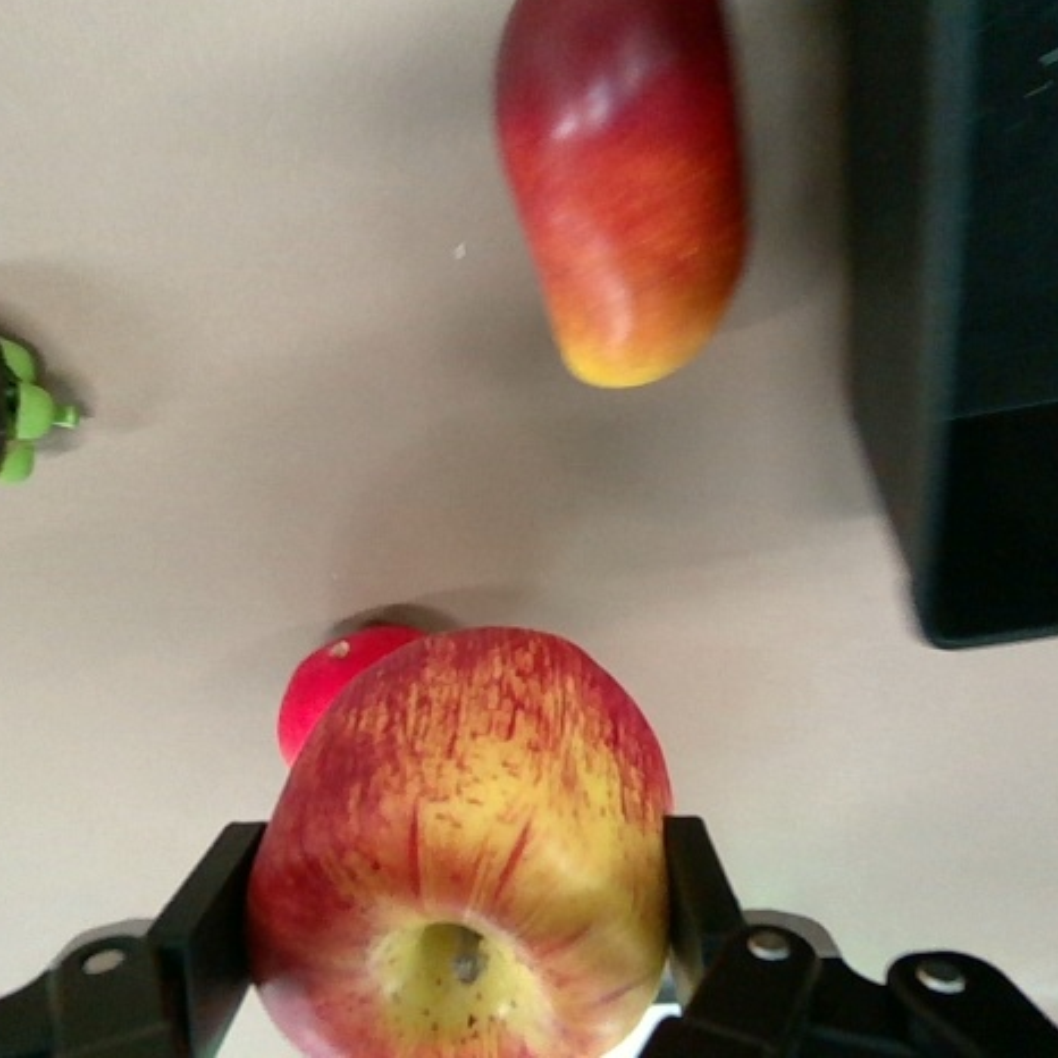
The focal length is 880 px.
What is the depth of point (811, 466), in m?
0.324
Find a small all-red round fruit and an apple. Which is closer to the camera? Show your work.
Small all-red round fruit: pixel (337, 661), depth: about 34.0 cm
Apple: pixel (457, 886), depth: about 12.7 cm
Compare the depths: 12.7 < 34.0
Answer: apple
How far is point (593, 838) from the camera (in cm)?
13.3
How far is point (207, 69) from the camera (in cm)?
24.9
